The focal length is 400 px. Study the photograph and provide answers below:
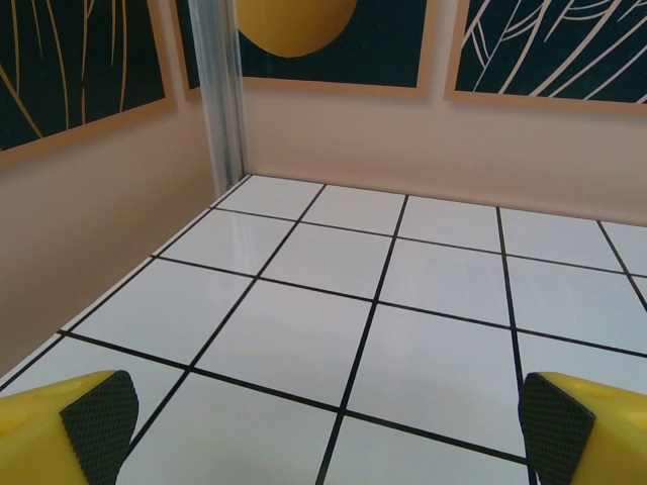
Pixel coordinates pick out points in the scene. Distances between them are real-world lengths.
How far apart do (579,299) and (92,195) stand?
0.408 m

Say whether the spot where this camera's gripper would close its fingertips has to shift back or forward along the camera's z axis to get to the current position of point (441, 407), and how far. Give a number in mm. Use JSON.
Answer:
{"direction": "forward", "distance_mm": 135}

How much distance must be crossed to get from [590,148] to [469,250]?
0.622ft

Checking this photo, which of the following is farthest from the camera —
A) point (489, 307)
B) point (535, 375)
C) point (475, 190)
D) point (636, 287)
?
point (475, 190)

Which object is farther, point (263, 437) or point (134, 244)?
point (134, 244)

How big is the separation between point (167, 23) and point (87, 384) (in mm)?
424

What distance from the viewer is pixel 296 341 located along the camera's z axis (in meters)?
0.272

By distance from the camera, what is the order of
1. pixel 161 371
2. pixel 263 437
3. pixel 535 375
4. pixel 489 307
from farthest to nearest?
pixel 489 307
pixel 161 371
pixel 263 437
pixel 535 375

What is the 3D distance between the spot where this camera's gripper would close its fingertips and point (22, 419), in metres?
0.059

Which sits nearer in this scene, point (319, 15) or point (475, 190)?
point (319, 15)

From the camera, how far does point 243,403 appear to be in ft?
0.756

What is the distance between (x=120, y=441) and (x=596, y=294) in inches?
13.71

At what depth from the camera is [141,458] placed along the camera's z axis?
0.203 metres

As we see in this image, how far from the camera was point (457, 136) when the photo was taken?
0.454 meters

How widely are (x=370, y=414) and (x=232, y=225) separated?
0.810 ft

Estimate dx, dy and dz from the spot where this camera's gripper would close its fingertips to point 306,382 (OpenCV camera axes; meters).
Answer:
(-0.010, 0.050, 0.150)

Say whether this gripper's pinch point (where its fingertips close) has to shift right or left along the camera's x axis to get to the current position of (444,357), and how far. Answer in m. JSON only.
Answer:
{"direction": "right", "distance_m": 0.079}

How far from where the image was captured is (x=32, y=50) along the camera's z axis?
0.926 feet

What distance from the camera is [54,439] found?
67 millimetres

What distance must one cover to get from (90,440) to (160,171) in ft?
1.249

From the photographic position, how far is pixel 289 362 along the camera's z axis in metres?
0.257

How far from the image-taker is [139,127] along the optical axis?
1.267 feet

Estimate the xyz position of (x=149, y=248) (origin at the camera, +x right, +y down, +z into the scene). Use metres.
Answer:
(-0.183, 0.003, 0.423)

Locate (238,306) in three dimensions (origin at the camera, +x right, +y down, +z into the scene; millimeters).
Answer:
(-63, 47, 303)

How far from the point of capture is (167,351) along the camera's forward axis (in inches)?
10.39

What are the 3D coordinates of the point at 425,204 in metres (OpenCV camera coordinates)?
(0.116, -0.045, 0.448)

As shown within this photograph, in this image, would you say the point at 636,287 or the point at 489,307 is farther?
the point at 636,287
